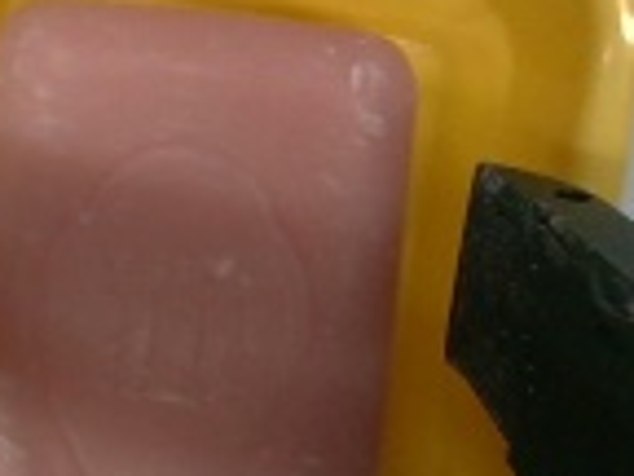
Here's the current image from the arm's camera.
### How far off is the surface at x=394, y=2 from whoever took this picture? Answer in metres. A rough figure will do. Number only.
0.14

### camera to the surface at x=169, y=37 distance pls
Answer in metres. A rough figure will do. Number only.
0.11

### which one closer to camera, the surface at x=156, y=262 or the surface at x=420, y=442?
surface at x=156, y=262

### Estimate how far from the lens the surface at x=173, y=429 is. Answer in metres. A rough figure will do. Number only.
0.10

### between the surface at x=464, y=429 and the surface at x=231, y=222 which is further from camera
surface at x=464, y=429

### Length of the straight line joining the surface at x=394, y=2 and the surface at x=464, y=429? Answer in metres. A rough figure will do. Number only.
0.06

